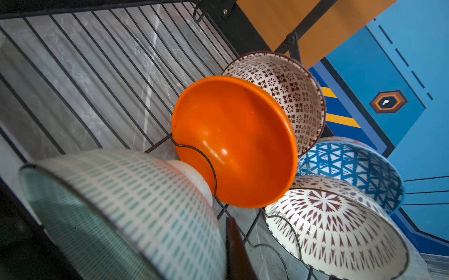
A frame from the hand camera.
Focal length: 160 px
the orange bowl at x=228, y=120_width	10.4 centimeters
the white lattice bowl at x=269, y=69 / the orange bowl at x=228, y=120 distance	6.2 centimeters
camera depth of the white lattice bowl at x=269, y=69	15.1 centimeters
